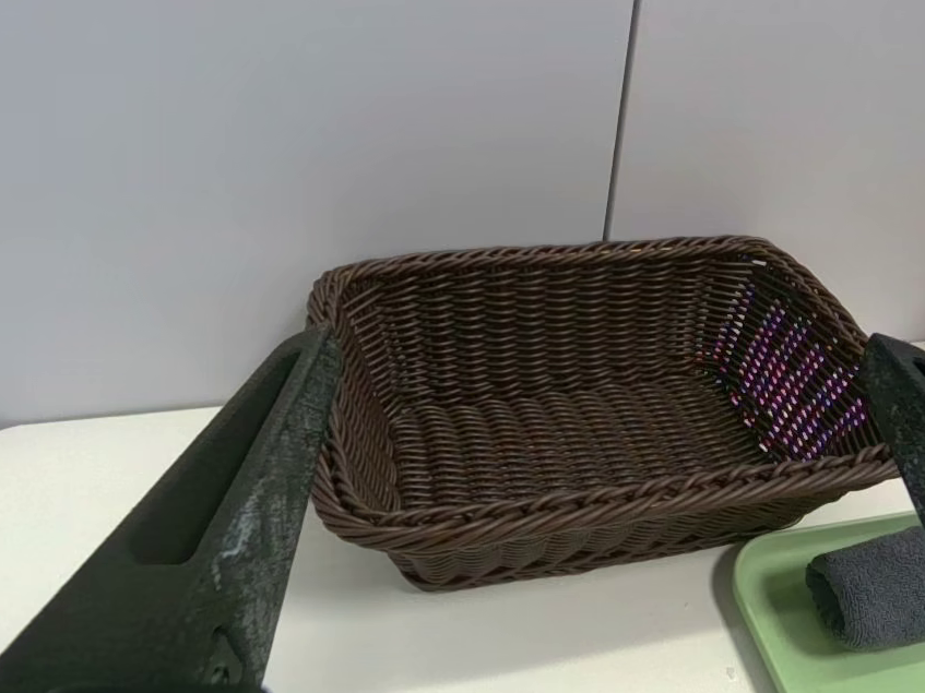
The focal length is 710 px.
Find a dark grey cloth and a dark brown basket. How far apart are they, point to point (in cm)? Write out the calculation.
Dark grey cloth: pixel (877, 583), depth ≈ 33.2 cm
Dark brown basket: pixel (601, 408), depth ≈ 46.6 cm
Gap in the image plane ≈ 14.2 cm
Depth gap = 46.6 - 33.2 = 13.4 cm
Total distance = sqrt(gap in the image plane^2 + depth gap^2) = sqrt(14.2^2 + 13.4^2) = 19.5 cm
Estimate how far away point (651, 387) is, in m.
0.485
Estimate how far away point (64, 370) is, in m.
0.422
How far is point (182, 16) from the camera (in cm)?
31.8
